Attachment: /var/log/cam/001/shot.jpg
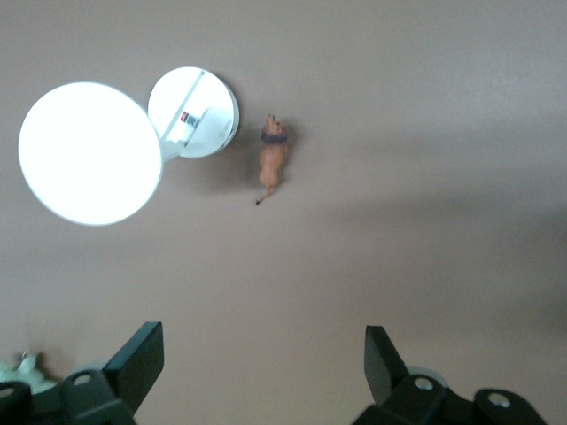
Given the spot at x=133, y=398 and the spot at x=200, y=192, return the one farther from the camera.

It's the spot at x=200, y=192.

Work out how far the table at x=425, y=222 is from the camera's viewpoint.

I'd say 0.506 metres.

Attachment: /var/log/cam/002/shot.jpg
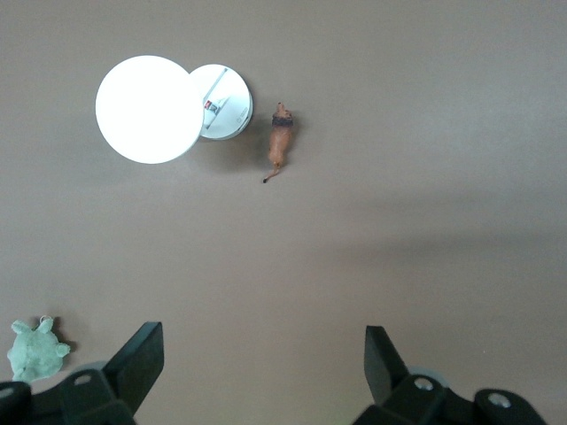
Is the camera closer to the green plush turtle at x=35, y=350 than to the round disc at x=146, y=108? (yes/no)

no

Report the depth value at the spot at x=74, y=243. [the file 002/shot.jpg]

About 0.628 metres from the camera.

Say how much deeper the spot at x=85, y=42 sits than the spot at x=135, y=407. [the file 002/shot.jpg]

About 0.454 metres.

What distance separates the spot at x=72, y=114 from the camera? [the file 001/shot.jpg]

Close to 0.281 metres.

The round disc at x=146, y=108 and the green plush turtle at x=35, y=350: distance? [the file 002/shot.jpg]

~0.532 metres

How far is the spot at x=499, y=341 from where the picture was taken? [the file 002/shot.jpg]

About 0.633 metres from the camera.

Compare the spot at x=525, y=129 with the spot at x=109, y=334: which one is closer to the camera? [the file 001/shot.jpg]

Closer: the spot at x=525, y=129

